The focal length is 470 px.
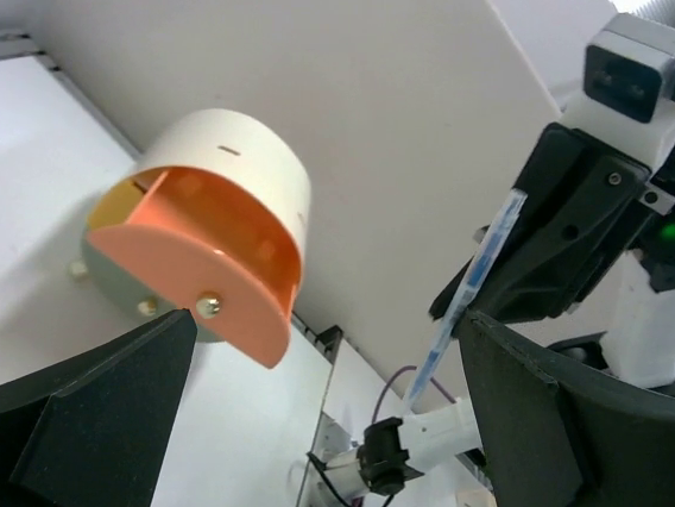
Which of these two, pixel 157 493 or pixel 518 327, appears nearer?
pixel 157 493

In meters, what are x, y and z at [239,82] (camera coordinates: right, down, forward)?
(-0.155, -0.270, 0.742)

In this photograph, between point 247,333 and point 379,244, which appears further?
point 379,244

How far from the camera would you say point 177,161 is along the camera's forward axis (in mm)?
459

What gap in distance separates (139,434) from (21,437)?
0.141 feet

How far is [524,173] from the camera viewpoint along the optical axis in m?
0.262

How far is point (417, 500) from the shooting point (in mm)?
860

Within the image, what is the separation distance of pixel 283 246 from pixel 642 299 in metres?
0.373

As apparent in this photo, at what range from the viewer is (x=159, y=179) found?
0.443 m

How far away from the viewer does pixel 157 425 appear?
12.2 cm

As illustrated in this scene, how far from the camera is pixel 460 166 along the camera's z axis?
750mm

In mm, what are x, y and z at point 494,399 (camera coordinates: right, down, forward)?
(39, 36, 115)

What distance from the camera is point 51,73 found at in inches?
28.16

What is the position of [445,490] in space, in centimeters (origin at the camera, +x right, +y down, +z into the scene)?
(22.4, 49.3, 95.1)

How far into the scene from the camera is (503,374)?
0.356ft

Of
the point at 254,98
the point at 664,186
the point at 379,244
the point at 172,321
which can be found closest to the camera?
the point at 172,321

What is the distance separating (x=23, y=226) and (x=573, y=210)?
568 millimetres

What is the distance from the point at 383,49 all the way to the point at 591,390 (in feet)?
2.251

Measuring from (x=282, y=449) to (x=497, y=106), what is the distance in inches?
23.50

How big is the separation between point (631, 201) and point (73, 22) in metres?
0.824

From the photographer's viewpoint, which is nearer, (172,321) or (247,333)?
(172,321)

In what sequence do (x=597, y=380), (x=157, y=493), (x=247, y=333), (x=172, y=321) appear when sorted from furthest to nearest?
(x=157, y=493)
(x=247, y=333)
(x=172, y=321)
(x=597, y=380)

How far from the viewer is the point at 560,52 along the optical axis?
80.8cm
